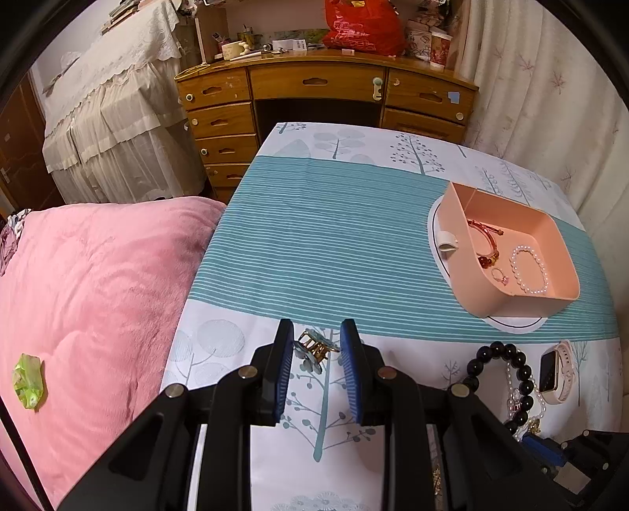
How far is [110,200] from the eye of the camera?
1.104 meters

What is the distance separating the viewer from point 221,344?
18.4 centimetres

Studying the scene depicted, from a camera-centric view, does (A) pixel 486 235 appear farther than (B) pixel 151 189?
No

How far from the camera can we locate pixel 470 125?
659 millimetres

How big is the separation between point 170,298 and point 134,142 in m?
0.987

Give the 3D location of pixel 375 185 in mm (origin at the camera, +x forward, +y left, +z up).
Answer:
(281, -77, 101)

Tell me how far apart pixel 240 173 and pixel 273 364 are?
116.2cm

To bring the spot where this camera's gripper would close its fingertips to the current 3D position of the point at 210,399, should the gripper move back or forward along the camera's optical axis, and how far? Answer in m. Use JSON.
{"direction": "back", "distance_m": 0.063}

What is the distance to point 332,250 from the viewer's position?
230mm

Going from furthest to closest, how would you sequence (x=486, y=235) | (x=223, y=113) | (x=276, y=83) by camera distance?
(x=223, y=113)
(x=276, y=83)
(x=486, y=235)

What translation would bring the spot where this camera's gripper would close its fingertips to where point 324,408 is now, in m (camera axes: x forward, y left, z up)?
(0.026, -0.009, -0.069)

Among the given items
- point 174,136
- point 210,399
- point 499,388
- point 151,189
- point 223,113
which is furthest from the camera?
point 151,189

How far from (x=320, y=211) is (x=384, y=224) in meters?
0.070

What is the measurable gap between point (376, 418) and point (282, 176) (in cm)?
28.9

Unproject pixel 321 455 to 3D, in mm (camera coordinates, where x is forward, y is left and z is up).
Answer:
(136, -6, -136)

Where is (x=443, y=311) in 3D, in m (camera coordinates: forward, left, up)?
(0.192, -0.116, -0.040)

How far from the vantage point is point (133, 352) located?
1.026 feet

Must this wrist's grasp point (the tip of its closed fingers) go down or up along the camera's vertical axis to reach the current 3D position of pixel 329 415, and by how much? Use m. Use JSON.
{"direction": "down", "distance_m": 0.074}

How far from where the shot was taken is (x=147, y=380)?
0.300 metres

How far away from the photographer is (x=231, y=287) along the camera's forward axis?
0.213m

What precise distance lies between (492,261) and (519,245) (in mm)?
75

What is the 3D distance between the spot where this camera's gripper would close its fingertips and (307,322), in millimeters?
64

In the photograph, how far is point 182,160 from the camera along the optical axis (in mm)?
989

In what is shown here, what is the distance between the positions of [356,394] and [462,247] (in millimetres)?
177

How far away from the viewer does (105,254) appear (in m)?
0.401

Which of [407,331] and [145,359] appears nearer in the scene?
[407,331]
